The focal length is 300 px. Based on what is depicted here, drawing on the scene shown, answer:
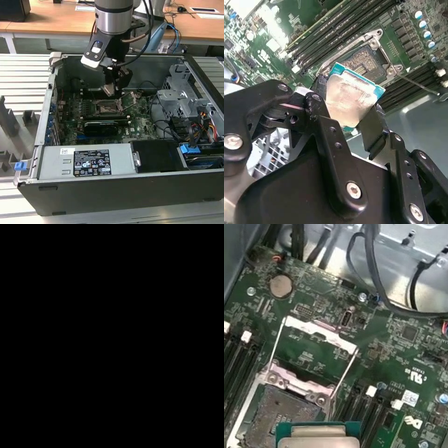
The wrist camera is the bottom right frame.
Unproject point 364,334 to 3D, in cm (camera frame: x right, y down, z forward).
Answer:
(2.5, -0.1, 27.5)

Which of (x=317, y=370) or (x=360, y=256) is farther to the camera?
(x=360, y=256)

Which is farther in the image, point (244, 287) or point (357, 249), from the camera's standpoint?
point (357, 249)

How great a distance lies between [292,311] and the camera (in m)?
0.272

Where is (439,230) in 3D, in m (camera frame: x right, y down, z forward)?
(0.066, -0.068, 0.204)

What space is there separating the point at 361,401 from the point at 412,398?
0.152 ft

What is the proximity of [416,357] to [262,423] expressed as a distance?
148 millimetres

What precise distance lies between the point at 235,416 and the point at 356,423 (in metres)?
0.133

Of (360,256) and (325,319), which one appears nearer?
(325,319)

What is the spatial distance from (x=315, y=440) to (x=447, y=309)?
0.664 ft

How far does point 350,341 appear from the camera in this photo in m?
0.273

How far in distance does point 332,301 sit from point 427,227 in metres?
0.103

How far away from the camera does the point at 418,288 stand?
29.9 centimetres

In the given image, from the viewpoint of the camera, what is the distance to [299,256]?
11.38 inches

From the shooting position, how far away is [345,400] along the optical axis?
0.266 meters

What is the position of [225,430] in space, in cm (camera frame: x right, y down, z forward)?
(-9.7, 8.3, 25.3)

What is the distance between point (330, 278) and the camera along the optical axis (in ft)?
0.914

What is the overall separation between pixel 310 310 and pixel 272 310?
35mm

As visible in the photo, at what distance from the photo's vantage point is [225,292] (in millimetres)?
261

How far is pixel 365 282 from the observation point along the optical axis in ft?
0.959

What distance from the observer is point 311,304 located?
0.274 m
